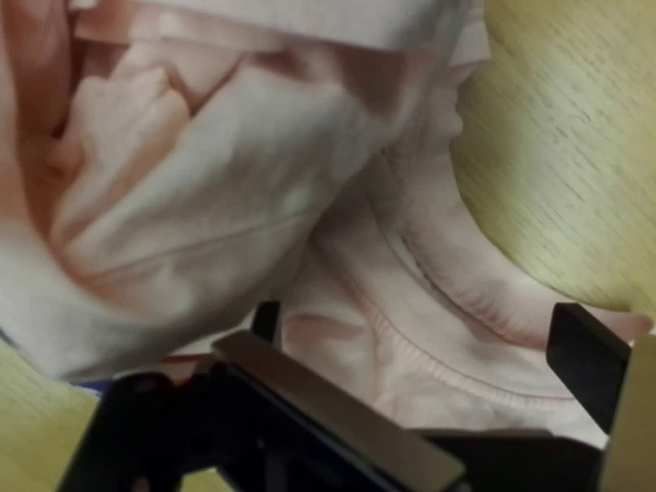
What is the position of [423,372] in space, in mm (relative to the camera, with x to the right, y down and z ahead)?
(34, 45, 178)

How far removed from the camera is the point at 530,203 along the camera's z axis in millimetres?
181

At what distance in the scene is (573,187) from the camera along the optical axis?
179mm

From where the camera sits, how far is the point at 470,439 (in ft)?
0.31

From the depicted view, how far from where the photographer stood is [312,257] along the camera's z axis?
0.579 feet

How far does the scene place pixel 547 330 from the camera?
0.18 m

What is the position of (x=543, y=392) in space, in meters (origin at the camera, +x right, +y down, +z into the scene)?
(0.075, 0.051, 0.174)

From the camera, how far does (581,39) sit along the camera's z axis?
0.17 meters

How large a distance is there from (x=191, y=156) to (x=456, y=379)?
119 mm

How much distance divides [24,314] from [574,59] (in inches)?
7.05

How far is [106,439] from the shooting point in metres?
0.09

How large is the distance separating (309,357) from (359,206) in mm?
55

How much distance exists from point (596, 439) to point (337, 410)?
0.422 feet

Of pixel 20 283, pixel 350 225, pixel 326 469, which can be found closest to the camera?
pixel 326 469

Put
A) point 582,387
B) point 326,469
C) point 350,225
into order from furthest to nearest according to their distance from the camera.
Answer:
point 350,225
point 582,387
point 326,469

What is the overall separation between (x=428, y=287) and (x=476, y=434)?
8.6 centimetres

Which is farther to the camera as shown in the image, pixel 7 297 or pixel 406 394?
pixel 406 394

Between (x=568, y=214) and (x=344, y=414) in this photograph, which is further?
(x=568, y=214)

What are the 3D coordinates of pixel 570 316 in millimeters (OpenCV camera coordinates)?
(72, 21, 151)

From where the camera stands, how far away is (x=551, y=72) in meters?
0.17

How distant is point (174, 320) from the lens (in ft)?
0.39

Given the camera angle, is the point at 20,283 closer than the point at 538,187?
Yes

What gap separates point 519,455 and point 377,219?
0.322 ft
